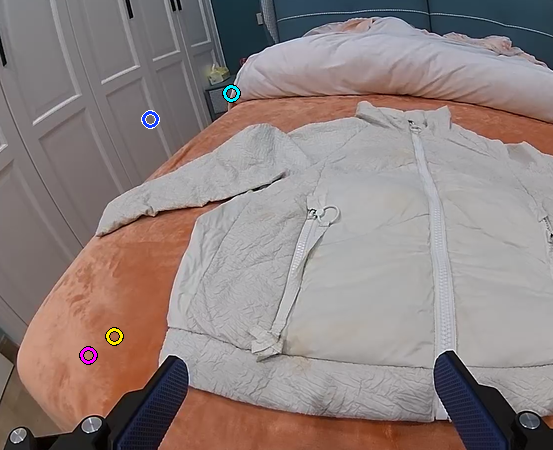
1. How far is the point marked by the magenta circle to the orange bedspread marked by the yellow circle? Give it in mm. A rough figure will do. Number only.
49
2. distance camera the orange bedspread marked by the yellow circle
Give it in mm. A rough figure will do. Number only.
331
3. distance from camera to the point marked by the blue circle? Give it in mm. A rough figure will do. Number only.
1494
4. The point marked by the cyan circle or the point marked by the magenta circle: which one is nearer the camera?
point marked by the magenta circle
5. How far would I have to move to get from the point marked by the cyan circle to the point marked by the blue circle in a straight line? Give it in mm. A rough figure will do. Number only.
622
